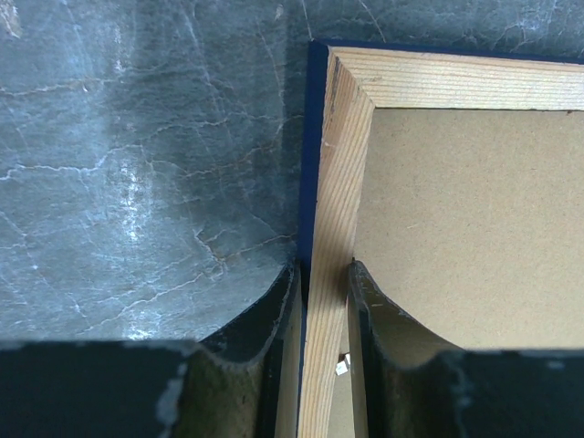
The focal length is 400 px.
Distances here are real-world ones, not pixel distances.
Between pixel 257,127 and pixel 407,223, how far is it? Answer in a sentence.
The actual distance between pixel 407,223 and pixel 257,127 is close to 0.067 m.
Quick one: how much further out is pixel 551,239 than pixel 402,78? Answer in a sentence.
The extra depth of pixel 551,239 over pixel 402,78 is 0.065 m.
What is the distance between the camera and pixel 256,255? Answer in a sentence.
The camera sees pixel 256,255 at a depth of 0.149 m.
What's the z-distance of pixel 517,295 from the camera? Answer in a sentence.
The camera depth at pixel 517,295 is 0.187 m.
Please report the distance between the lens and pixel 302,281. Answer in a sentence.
The camera depth at pixel 302,281 is 0.137 m.
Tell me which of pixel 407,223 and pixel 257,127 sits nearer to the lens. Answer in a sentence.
Between pixel 407,223 and pixel 257,127, the one that comes first in depth is pixel 257,127.
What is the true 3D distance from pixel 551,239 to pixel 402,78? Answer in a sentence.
The Euclidean distance from pixel 551,239 to pixel 402,78 measures 0.122 m.
